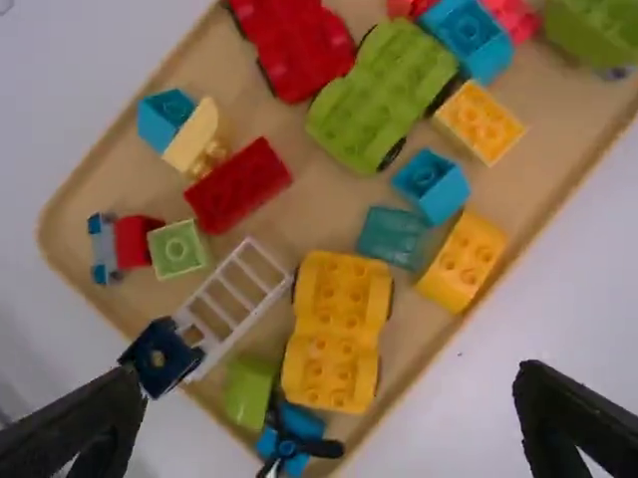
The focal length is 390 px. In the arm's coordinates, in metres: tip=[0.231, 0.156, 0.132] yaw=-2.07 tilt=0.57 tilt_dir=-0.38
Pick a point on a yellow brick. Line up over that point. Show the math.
Yellow brick: pixel (465, 261)
Spot straight below the gripper: (346, 325)
Gap right in the picture: about 0.072 m
Gap up in the picture: about 0.038 m
Picture right, in the arm's axes = (cos(yaw), sin(yaw)) = (cos(-2.07), sin(-2.07)) = (-0.479, -0.878)
Picture up, in the arm's axes = (-sin(yaw), cos(yaw)) = (0.878, -0.479)
Move = gap right * picture right + gap up * picture up = 0.072 * (-0.479, -0.878) + 0.038 * (0.878, -0.479) = (-0.001, -0.081) m
New position = tip + move = (0.231, 0.156) + (-0.001, -0.081) = (0.230, 0.075) m
Distance to move = sqrt((-0.001)^2 + (-0.081)^2) = 0.081 m
Lined up before moving (within 0.02 m)? 0.081 >= 0.02, so no
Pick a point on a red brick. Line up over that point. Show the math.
Red brick: pixel (236, 186)
Spot straight below the gripper: (346, 325)
Gap right in the picture: about -0.071 m
Gap up in the picture: about 0.088 m
Picture right, in the arm's axes = (cos(yaw), sin(yaw)) = (cos(-2.07), sin(-2.07)) = (-0.479, -0.878)
Picture up, in the arm's axes = (-sin(yaw), cos(yaw)) = (0.878, -0.479)
Move = gap right * picture right + gap up * picture up = -0.071 * (-0.479, -0.878) + 0.088 * (0.878, -0.479) = (0.111, 0.020) m
New position = tip + move = (0.231, 0.156) + (0.111, 0.020) = (0.342, 0.176) m
Distance to move = sqrt(0.111^2 + 0.020^2) = 0.113 m
Lined up before moving (within 0.02 m)? 0.113 >= 0.02, so no
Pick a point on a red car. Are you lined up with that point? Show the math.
Red car: pixel (292, 45)
Spot straight below the gripper: (346, 325)
Gap right in the picture: about -0.034 m
Gap up in the picture: about 0.179 m
Picture right, in the arm's axes = (cos(yaw), sin(yaw)) = (cos(-2.07), sin(-2.07)) = (-0.479, -0.878)
Picture up, in the arm's axes = (-sin(yaw), cos(yaw)) = (0.878, -0.479)
Move = gap right * picture right + gap up * picture up = -0.034 * (-0.479, -0.878) + 0.179 * (0.878, -0.479) = (0.173, -0.056) m
New position = tip + move = (0.231, 0.156) + (0.173, -0.056) = (0.404, 0.100) m
Distance to move = sqrt(0.173^2 + (-0.056)^2) = 0.182 m
Lined up (within 0.02 m)? 0.182 >= 0.02, so no
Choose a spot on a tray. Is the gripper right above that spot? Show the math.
Tray: pixel (71, 204)
Spot straight below the gripper: (346, 325)
Gap right in the picture: about -0.203 m
Gap up in the picture: about 0.083 m
Picture right, in the arm's axes = (cos(yaw), sin(yaw)) = (cos(-2.07), sin(-2.07)) = (-0.479, -0.878)
Picture up, in the arm's axes = (-sin(yaw), cos(yaw)) = (0.878, -0.479)
Move = gap right * picture right + gap up * picture up = -0.203 * (-0.479, -0.878) + 0.083 * (0.878, -0.479) = (0.170, 0.138) m
New position = tip + move = (0.231, 0.156) + (0.170, 0.138) = (0.401, 0.294) m
Distance to move = sqrt(0.170^2 + 0.138^2) = 0.219 m
Lined up (within 0.02 m)? 0.219 >= 0.02, so no
